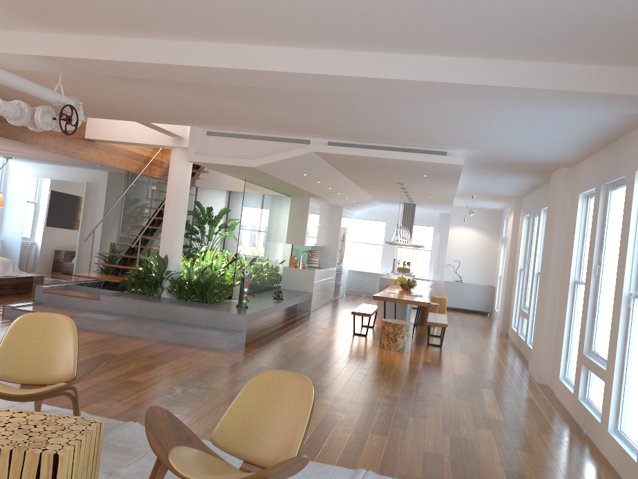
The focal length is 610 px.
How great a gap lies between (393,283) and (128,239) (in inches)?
193

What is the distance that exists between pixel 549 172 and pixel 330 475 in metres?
5.67

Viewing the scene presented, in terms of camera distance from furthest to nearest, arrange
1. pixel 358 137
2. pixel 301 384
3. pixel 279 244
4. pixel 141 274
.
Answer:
pixel 279 244 → pixel 141 274 → pixel 358 137 → pixel 301 384

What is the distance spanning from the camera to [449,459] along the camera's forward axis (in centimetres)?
448

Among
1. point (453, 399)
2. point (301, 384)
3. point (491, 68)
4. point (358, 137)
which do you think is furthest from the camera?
point (358, 137)

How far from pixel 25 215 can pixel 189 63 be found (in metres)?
10.0

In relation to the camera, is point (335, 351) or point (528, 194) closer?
point (335, 351)

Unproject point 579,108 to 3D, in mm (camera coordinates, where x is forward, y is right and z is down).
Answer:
(4318, 1860, -931)

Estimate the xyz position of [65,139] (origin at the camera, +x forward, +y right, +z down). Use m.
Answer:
(8.83, -3.62, -1.44)

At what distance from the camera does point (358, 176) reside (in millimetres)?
9741

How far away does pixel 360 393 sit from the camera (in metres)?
6.13

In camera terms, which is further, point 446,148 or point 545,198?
point 545,198

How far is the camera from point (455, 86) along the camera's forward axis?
4.11m

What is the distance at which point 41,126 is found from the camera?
525 cm

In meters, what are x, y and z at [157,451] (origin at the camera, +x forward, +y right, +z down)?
(2.95, -0.77, 1.01)

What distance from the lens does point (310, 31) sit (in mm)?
3871

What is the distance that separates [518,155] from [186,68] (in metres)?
4.21

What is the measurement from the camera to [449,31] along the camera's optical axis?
3.57 metres

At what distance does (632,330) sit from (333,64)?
314 centimetres

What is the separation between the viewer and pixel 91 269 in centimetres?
1277

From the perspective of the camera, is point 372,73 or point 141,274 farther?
point 141,274

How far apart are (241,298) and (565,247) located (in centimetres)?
441

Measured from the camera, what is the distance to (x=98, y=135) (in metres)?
9.22
